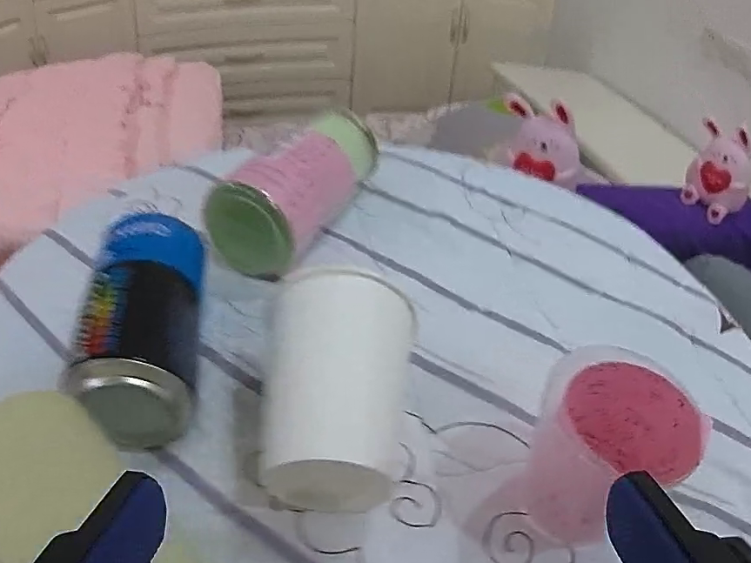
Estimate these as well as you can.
dist the white paper cup at x=343, y=325 to the translucent pink cup at x=613, y=415 - 4.6 inches
the white paper cup at x=343, y=325_width - 2.2 inches
the white paper cup at x=343, y=325 end-to-end length - 4.0 inches
the translucent pink cup at x=613, y=415 or the pink quilt at x=29, y=144 nearer camera - The translucent pink cup
depth to the white paper cup at x=343, y=325 - 8.5 inches
